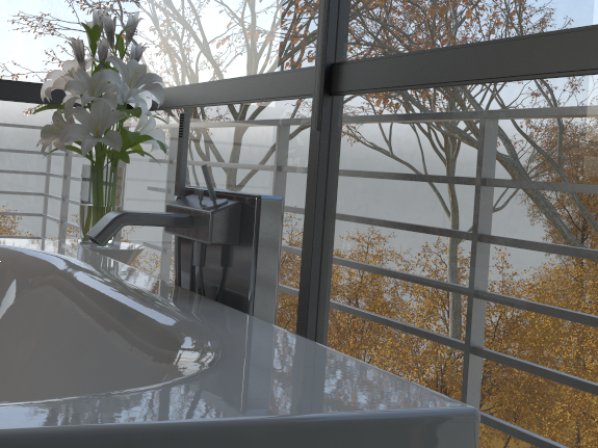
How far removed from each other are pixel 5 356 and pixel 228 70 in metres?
3.01

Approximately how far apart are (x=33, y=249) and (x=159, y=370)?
1.10m

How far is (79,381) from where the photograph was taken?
5.87 feet

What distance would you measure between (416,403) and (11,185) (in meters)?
5.60

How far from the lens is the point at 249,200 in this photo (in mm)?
1801

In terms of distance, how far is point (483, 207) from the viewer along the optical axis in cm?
475

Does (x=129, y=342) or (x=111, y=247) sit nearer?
(x=129, y=342)

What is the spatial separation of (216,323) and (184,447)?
0.61 meters

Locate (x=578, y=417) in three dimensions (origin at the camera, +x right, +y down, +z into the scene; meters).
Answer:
(10.03, 6.92, 34.74)

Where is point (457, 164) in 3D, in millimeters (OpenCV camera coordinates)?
(577, -219, 3425)

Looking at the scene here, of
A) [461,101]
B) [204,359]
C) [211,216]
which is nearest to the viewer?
[204,359]

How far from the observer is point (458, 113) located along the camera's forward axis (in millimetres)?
4972

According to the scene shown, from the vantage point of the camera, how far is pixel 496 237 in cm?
472

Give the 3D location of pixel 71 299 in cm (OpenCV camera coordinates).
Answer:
(-50, 17, 203)

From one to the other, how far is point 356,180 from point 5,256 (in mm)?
1785

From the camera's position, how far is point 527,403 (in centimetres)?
5065

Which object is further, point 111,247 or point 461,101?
point 461,101

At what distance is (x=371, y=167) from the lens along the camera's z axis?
3.80m

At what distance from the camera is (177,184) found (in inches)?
81.1

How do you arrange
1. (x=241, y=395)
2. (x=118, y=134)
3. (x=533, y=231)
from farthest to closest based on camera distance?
1. (x=533, y=231)
2. (x=118, y=134)
3. (x=241, y=395)

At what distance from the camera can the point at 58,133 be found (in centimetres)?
295

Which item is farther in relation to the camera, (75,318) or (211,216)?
(75,318)

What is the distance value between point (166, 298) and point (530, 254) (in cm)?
171
